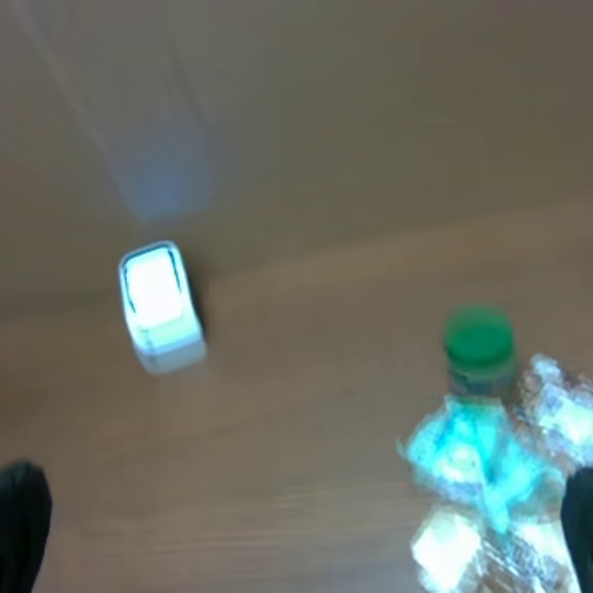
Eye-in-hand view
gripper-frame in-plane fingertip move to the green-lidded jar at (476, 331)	Right by 15.7 centimetres, down by 17.5 centimetres.
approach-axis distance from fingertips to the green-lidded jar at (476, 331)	38.1 centimetres.
